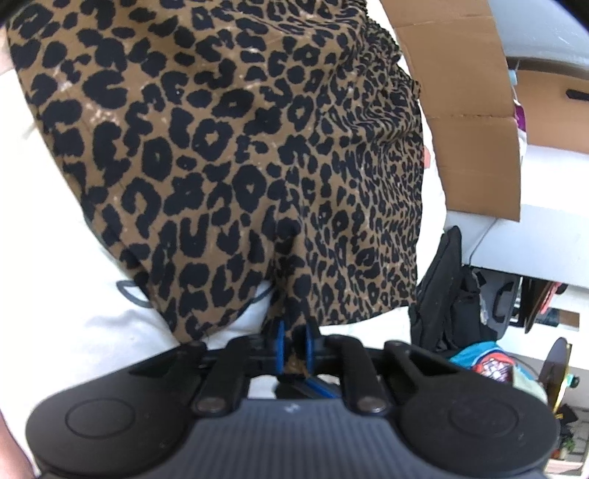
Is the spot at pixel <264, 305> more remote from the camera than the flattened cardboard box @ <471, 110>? No
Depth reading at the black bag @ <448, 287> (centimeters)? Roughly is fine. 56 cm
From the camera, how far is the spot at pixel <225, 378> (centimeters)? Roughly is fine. 7 cm
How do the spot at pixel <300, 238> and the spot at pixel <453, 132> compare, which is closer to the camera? The spot at pixel <300, 238>
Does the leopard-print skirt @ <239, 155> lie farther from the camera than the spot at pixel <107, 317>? Yes
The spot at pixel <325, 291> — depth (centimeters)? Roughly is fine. 25 cm
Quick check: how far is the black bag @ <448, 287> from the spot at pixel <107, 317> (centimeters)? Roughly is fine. 64 cm
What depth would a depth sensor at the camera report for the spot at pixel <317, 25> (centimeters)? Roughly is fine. 17 cm
